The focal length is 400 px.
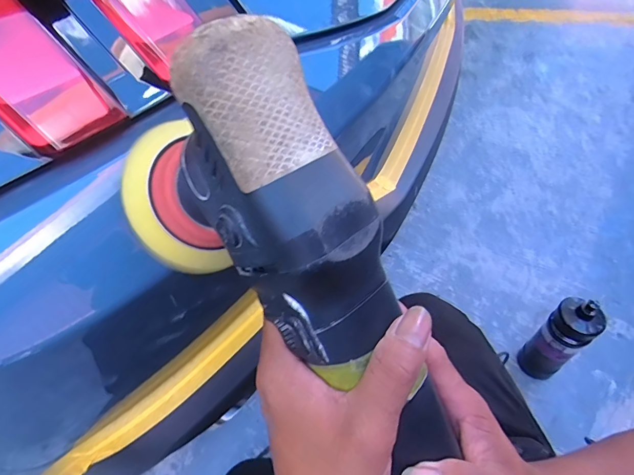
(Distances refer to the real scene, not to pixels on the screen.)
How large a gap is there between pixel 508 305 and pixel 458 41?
679mm

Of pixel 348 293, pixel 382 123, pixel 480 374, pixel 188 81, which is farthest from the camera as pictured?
pixel 382 123

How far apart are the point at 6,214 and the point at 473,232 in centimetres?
114.8

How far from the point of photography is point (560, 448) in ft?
2.70

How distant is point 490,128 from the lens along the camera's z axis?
151.0 centimetres

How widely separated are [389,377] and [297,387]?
0.165ft

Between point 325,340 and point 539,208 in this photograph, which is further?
point 539,208

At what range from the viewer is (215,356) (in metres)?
0.41

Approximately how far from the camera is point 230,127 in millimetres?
167

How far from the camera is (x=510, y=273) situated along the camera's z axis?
109.7 centimetres

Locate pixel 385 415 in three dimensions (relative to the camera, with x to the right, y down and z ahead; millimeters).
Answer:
(30, 79, 179)

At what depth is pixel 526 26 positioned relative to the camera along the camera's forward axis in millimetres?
1832

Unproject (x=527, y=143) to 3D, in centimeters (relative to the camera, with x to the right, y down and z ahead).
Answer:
(74.8, -33.5, 144.0)

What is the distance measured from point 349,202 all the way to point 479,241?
3.563 feet

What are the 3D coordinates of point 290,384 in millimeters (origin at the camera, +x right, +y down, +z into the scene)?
(-13, 74, 204)

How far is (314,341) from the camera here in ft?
0.64

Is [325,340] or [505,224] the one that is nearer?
[325,340]

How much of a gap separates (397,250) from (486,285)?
252mm

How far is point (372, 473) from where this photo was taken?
0.18 metres

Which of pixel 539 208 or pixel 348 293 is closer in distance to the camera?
pixel 348 293

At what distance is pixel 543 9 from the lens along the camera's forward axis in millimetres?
1876

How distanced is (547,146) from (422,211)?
54.6cm

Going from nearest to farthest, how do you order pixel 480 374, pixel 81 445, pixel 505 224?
pixel 81 445 < pixel 480 374 < pixel 505 224
